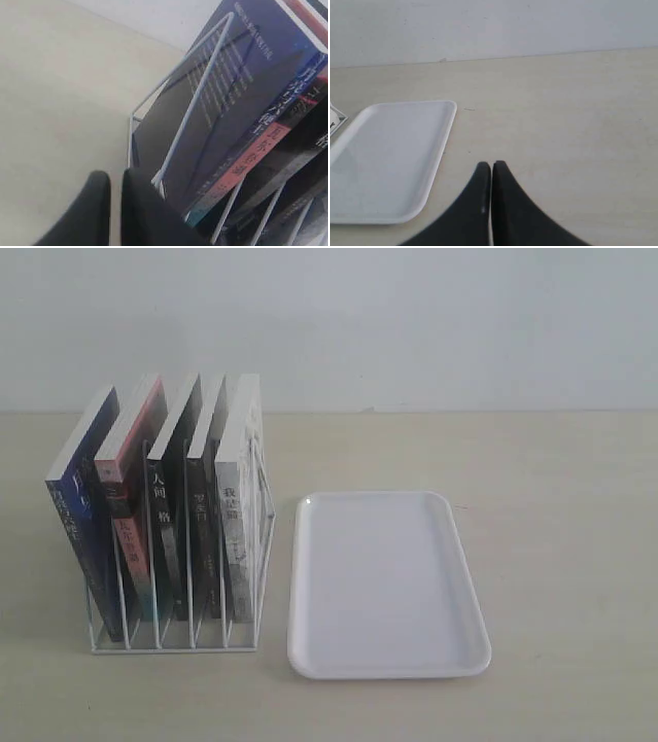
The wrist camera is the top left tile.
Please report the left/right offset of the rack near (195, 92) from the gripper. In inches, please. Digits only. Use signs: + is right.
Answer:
3
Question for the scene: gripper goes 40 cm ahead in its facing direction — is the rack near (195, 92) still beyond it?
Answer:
no
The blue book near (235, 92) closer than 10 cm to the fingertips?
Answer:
no
